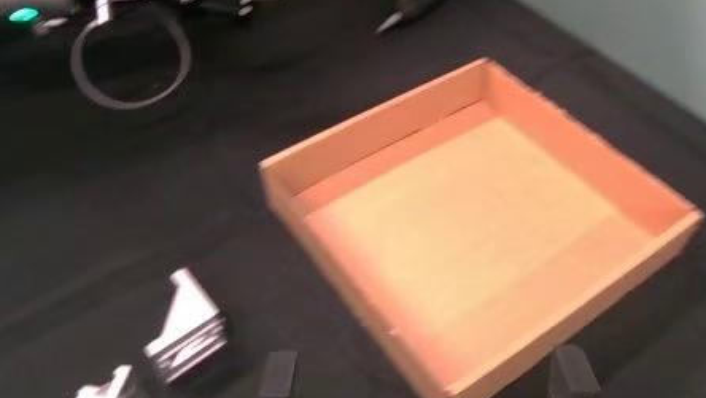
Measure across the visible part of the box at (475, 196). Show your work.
Actual size: about 20.6 cm
Endpoints: (398, 97), (580, 330)
Size in the image = sqrt((580 - 398)^2 + (330 - 97)^2) = 296 px
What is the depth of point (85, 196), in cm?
44.9
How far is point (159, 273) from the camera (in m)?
0.40
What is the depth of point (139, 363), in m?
0.36
